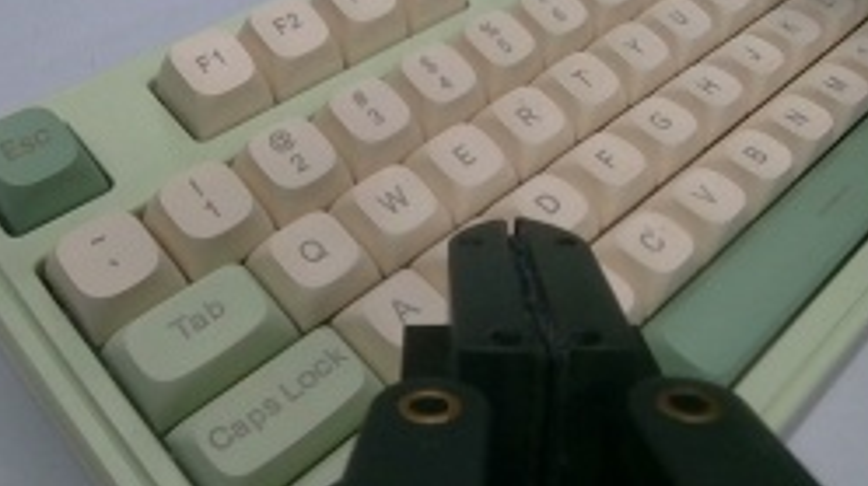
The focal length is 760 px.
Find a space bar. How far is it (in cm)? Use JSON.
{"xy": [722, 319], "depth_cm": 14.0}
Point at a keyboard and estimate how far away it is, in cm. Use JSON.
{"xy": [670, 71], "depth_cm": 18.2}
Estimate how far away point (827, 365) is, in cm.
14.4
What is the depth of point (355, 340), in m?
0.129
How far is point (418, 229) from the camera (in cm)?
14.2
